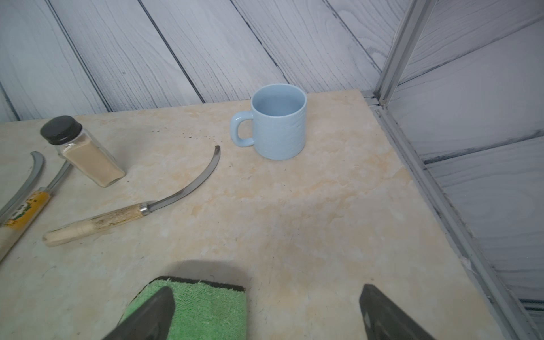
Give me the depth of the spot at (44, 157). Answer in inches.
Approx. 14.6 in.
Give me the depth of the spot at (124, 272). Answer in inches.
Approx. 9.8 in.
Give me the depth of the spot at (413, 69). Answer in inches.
Approx. 15.4 in.
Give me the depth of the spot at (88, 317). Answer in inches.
Approx. 8.8 in.
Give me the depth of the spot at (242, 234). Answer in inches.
Approx. 10.5 in.
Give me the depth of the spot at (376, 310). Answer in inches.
Approx. 3.1 in.
